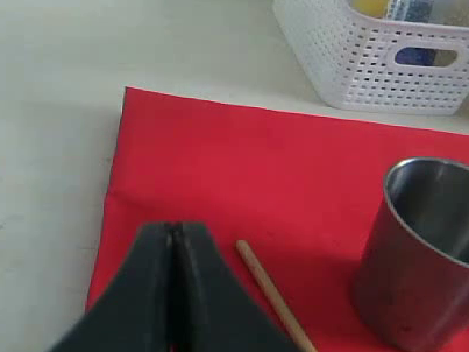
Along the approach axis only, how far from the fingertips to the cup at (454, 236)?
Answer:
Around 17.4cm forward.
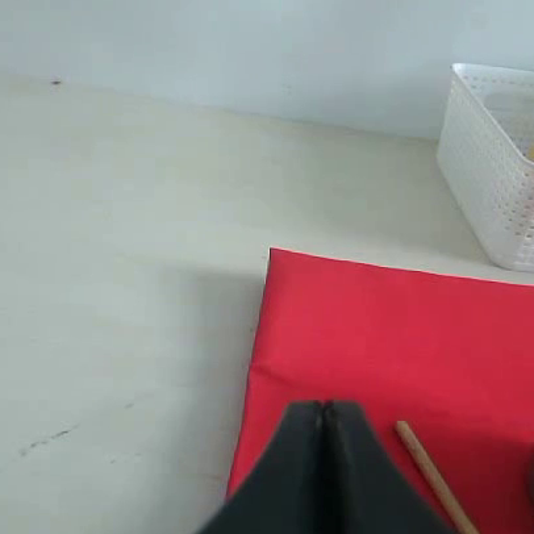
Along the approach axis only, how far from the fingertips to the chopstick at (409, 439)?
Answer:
Around 18.2cm forward.
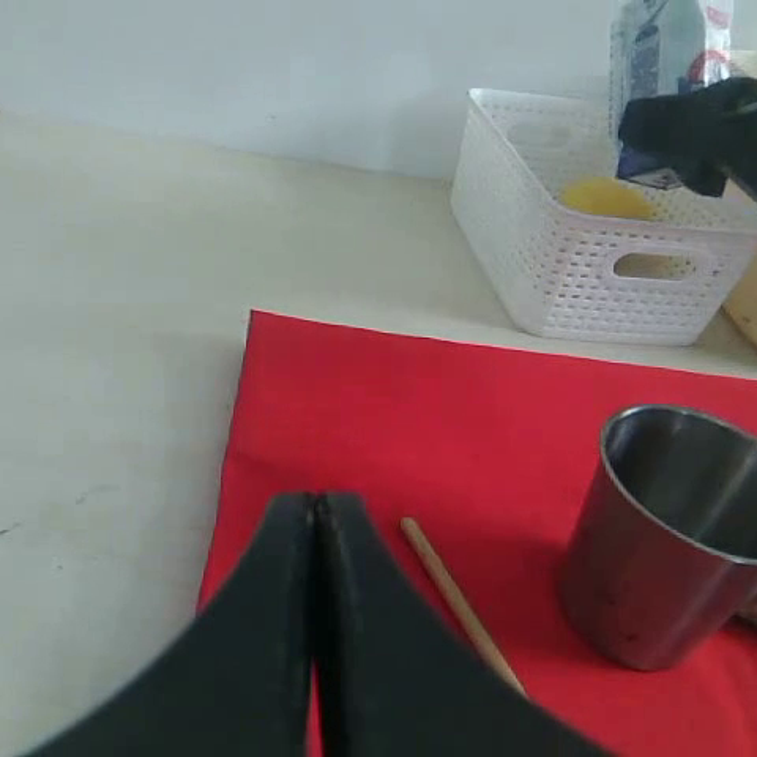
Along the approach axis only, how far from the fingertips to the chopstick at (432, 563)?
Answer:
Around 17.1cm forward.
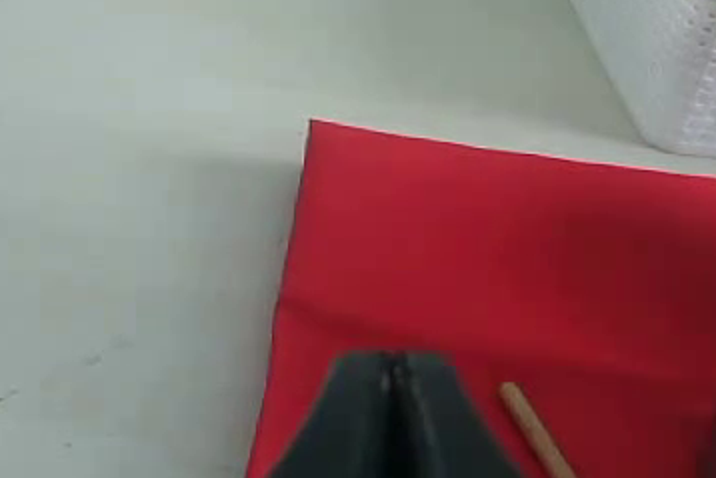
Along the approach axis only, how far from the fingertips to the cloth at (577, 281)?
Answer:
Around 24.8cm forward.
